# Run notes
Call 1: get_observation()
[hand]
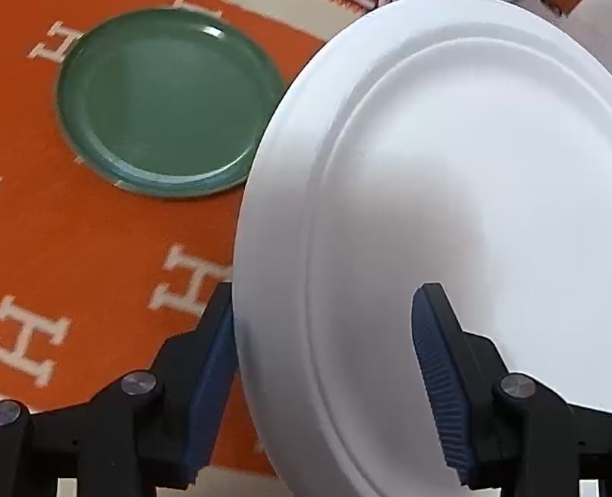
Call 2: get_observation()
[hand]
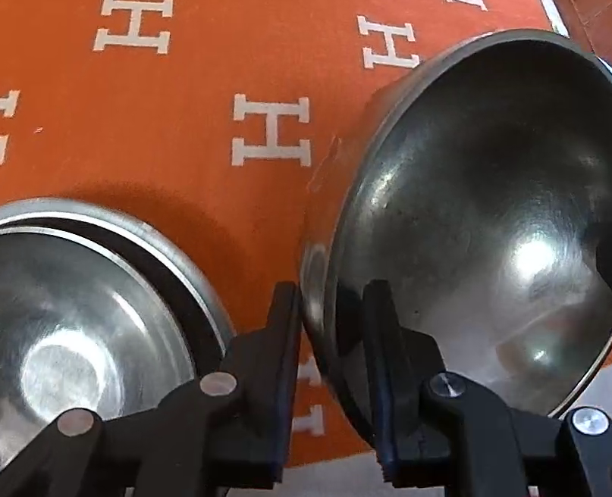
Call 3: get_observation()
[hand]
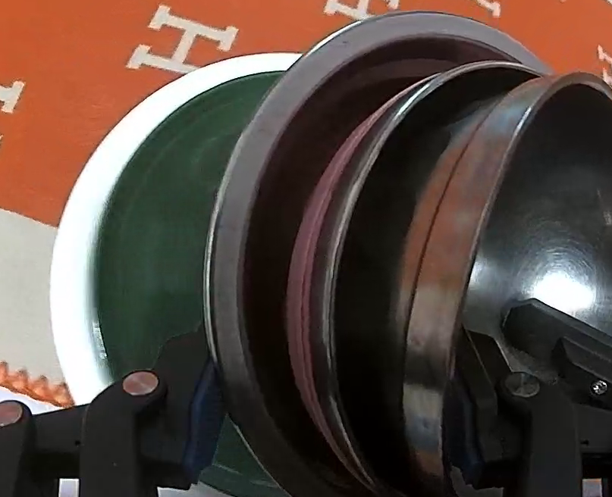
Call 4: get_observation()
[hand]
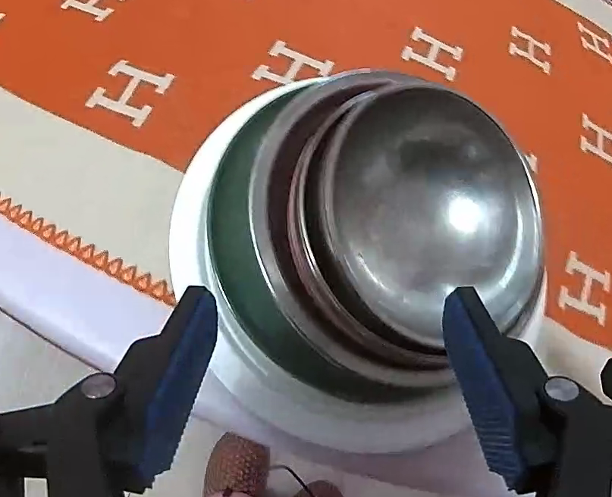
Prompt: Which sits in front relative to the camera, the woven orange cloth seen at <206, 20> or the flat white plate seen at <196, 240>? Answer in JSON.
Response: {"value": "flat white plate"}

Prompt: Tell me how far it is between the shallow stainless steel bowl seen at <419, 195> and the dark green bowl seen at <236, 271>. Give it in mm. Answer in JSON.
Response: {"value_mm": 83}

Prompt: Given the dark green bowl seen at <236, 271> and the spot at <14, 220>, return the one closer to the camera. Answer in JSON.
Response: {"value": "dark green bowl seen at <236, 271>"}

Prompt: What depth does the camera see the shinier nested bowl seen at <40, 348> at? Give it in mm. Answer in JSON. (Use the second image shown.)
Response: {"value_mm": 181}

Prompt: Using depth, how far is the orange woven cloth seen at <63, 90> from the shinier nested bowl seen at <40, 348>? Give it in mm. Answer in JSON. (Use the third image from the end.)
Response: {"value_mm": 141}

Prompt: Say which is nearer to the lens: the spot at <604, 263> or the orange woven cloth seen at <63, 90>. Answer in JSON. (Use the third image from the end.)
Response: {"value": "spot at <604, 263>"}

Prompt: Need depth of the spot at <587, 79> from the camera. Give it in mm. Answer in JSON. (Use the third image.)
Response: {"value_mm": 94}

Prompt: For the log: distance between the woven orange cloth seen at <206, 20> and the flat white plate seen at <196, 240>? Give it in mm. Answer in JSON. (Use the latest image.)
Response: {"value_mm": 184}

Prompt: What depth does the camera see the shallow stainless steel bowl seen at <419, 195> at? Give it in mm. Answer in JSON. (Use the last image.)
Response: {"value_mm": 180}

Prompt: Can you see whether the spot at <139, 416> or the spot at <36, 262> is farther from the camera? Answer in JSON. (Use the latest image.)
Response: {"value": "spot at <36, 262>"}

